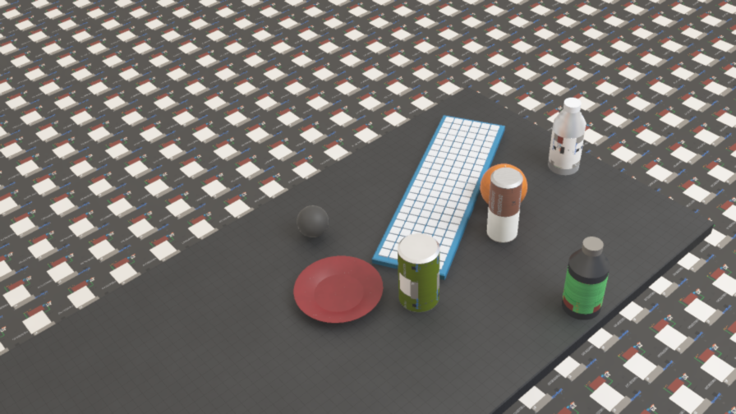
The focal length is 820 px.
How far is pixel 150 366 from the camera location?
50.42 inches

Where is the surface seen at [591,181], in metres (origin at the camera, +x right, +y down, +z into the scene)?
(0.421, -0.049, 1.555)

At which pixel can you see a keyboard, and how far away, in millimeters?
[443,189], 1531 millimeters

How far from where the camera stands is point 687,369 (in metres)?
2.337

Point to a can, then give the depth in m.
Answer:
[418, 272], 1.268 m

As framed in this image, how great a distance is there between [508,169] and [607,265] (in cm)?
23.8

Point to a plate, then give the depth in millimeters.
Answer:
[338,289], 1376 millimeters

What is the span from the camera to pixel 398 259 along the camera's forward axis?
4.207 feet

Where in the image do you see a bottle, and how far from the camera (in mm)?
(586, 280), 1249 mm

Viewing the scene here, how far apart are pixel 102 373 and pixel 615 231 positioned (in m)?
0.892

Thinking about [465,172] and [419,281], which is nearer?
[419,281]

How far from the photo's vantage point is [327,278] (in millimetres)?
1395

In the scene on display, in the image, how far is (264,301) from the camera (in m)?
1.370

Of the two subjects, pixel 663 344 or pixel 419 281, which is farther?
pixel 663 344

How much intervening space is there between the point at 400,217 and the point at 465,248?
13.1 centimetres

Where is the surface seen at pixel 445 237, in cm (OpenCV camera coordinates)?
(13.6, 5.4, 144.0)

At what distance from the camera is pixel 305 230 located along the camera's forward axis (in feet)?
4.743

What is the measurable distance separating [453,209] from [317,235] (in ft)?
0.817

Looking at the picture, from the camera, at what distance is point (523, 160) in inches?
63.33

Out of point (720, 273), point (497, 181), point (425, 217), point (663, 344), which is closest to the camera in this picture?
point (497, 181)

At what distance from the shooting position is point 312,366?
126.7cm
